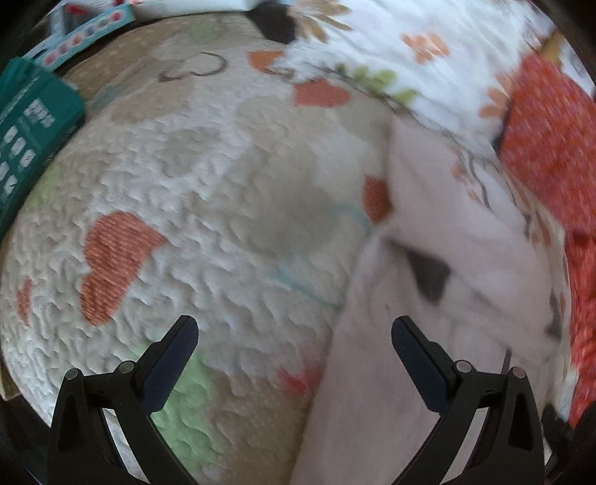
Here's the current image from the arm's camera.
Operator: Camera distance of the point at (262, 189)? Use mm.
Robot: 192mm
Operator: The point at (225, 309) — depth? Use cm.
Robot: 14.7cm
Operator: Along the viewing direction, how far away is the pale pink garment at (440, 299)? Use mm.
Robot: 176mm
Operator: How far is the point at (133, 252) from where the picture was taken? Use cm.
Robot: 14.5cm
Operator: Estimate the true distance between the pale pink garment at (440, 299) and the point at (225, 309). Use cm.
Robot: 18.2cm
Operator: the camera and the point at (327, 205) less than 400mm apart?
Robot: yes
